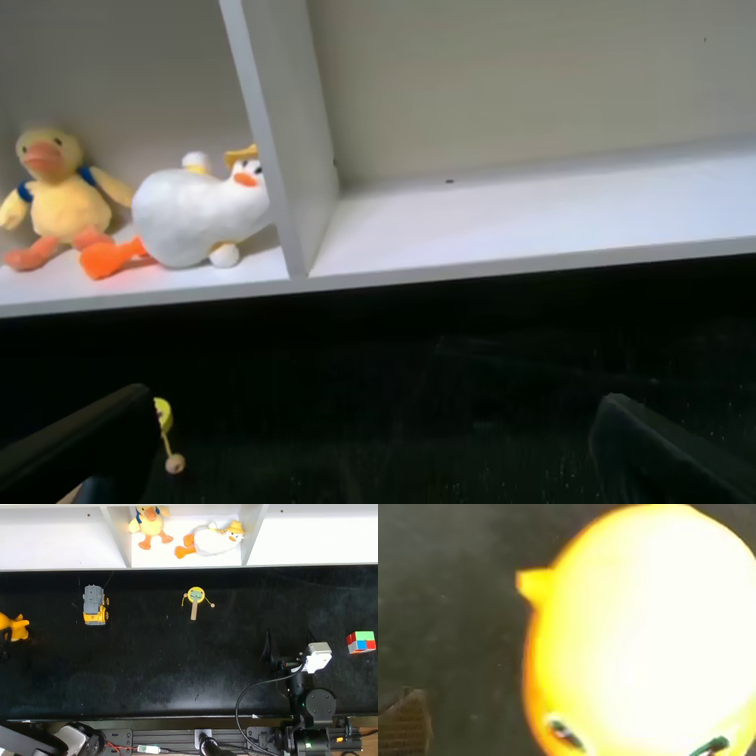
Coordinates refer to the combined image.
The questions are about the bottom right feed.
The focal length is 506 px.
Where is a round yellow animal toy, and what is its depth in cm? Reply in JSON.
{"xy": [648, 663], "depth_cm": 9.7}
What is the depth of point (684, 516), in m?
0.115
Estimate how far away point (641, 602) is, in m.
0.101
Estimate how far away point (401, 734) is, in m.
0.092
